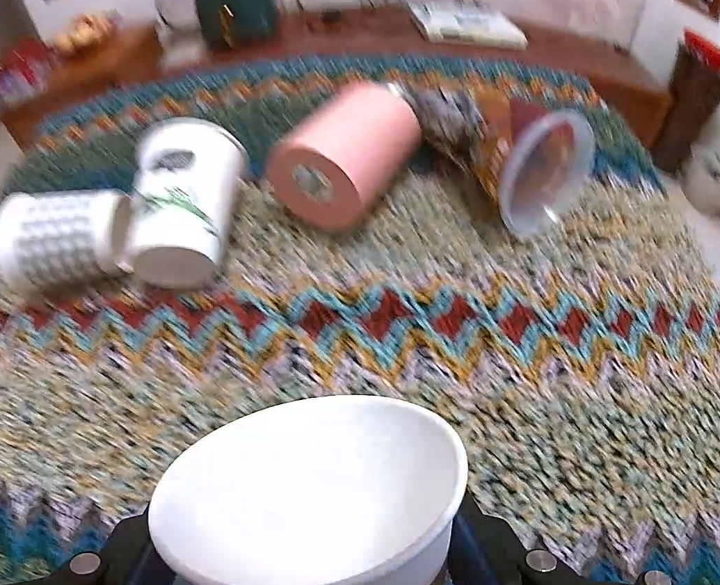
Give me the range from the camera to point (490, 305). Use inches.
9.2

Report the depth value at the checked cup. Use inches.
8.2

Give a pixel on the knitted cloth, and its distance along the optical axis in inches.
(551, 403), 8.0 inches

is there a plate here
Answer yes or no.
No.

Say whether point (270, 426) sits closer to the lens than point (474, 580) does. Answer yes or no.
No.

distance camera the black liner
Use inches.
Black liner not visible.

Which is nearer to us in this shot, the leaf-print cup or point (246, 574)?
point (246, 574)

